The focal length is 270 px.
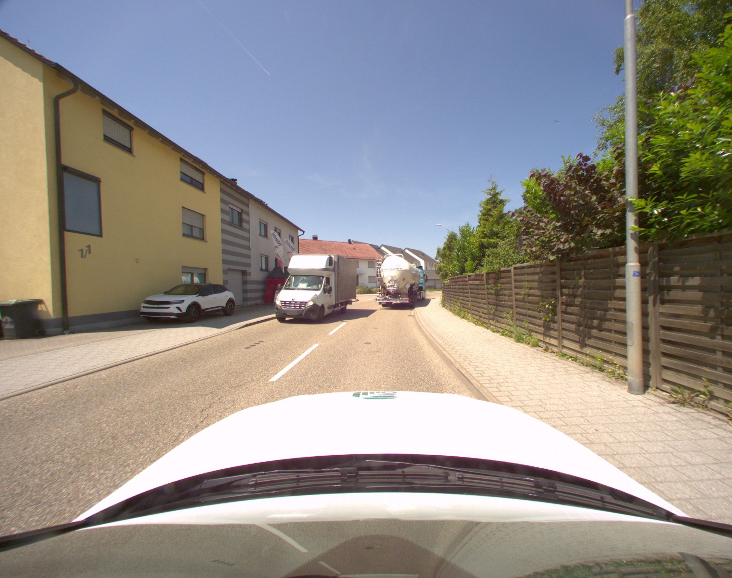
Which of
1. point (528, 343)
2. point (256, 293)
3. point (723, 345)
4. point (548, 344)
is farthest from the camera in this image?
point (256, 293)

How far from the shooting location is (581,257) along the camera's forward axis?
15.0ft

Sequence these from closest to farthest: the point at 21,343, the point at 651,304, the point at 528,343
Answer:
1. the point at 651,304
2. the point at 528,343
3. the point at 21,343

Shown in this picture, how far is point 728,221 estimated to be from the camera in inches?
102

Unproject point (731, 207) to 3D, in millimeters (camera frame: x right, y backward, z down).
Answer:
(3254, -2476, -712)

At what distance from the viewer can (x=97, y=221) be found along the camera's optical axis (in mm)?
9373

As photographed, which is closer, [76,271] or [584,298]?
[584,298]

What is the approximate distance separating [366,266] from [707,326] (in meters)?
48.6

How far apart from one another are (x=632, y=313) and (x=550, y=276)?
2118mm

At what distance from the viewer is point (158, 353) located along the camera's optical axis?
6.32m

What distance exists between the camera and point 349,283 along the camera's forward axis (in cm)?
1642

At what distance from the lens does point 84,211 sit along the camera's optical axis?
353 inches

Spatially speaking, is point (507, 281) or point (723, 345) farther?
point (507, 281)

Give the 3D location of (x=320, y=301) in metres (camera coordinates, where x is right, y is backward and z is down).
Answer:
(-2.21, -11.95, 0.62)

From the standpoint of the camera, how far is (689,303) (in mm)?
2979

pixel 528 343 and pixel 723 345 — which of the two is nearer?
pixel 723 345

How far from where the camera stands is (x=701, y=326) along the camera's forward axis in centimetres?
287

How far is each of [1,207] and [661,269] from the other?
15.3 metres

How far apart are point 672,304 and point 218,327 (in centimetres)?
1115

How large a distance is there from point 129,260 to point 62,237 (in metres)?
2.29

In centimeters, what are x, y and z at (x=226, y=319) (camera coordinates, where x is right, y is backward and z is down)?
(-630, -1191, 138)

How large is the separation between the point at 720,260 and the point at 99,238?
14400mm

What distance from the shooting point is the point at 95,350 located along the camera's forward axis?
6375 mm
